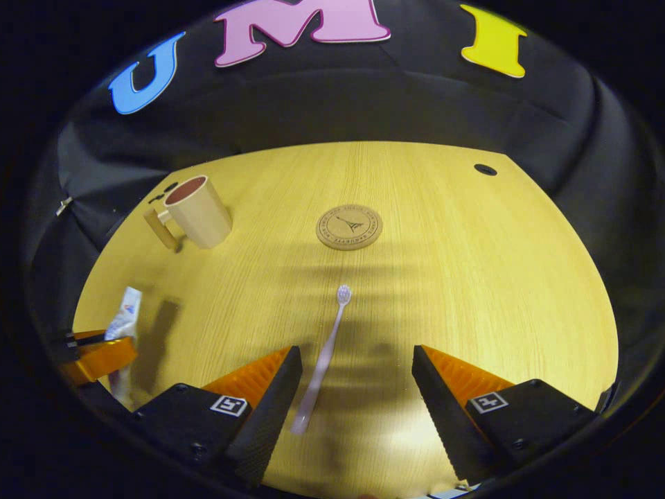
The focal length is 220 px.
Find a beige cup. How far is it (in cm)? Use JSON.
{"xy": [193, 203], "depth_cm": 22.8}
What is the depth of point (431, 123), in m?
0.418
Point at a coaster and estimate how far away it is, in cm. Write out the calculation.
Position in the image: (350, 224)
Edge pixels: (316, 227), (381, 227)
Size in the image = 381 − 316 = 65 px
Actual size ≈ 8.9 cm
Distance = focal length × actual size ÷ size in the image = 220 × 8.9 ÷ 65 = 30.1 cm
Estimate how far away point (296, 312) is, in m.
0.227
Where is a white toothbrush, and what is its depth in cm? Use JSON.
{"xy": [343, 293], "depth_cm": 23.9}
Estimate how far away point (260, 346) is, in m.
0.201
